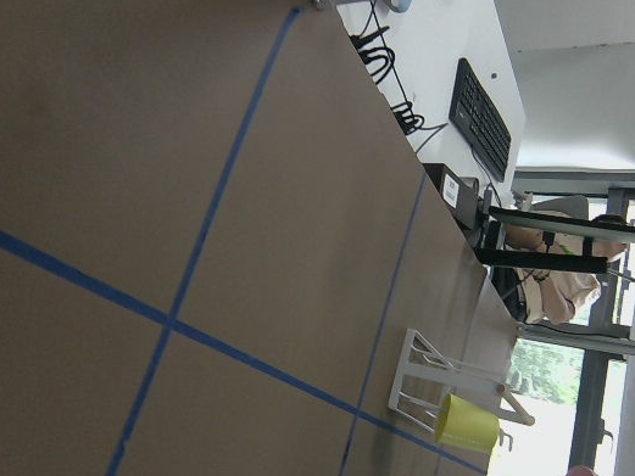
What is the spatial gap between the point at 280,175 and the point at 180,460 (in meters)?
0.298

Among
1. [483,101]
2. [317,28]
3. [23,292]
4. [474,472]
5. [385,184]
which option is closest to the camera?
[23,292]

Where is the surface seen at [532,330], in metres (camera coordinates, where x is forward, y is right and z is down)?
(1.508, 0.581, 0.251)

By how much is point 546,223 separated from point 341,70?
61.1 centimetres

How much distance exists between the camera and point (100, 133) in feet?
1.391

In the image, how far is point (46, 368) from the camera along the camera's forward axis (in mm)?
402

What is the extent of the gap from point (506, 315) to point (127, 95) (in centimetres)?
122.4

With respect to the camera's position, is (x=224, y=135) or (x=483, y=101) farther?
(x=483, y=101)

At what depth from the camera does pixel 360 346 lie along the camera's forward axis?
30.97 inches

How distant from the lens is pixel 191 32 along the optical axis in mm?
490

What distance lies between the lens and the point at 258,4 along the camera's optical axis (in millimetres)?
556

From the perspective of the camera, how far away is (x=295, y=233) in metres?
0.637

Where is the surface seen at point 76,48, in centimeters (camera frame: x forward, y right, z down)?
(40.4, -16.7, -13.1)

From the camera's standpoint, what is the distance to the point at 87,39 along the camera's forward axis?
1.343 feet

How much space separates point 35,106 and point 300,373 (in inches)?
16.17

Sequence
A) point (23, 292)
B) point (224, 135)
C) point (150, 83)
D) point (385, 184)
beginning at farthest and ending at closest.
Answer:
point (385, 184) → point (224, 135) → point (150, 83) → point (23, 292)

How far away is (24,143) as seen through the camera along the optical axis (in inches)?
14.91

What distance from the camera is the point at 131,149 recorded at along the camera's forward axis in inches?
17.60

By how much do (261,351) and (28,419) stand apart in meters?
0.252

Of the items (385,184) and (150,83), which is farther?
(385,184)

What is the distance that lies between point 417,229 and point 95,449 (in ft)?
2.009

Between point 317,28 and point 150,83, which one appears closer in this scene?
point 150,83

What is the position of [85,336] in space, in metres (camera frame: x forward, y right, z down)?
(0.426, -0.172, 0.074)
